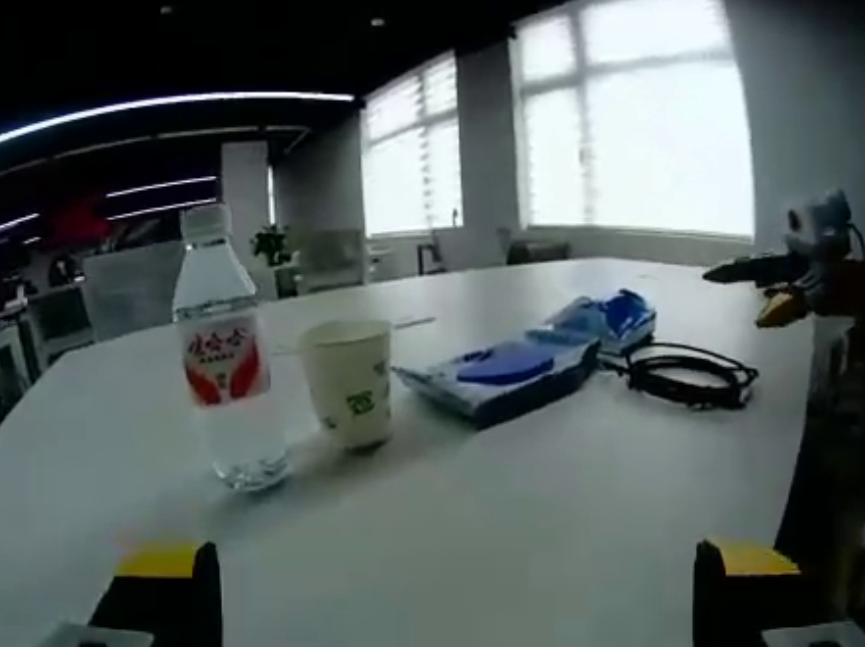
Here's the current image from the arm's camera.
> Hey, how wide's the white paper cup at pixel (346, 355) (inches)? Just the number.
2.2
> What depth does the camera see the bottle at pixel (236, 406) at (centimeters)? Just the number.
21.3
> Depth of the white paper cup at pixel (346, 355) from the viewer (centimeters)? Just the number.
25.7
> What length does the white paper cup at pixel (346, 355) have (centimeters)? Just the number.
9.1
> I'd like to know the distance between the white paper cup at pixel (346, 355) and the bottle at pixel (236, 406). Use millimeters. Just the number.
78
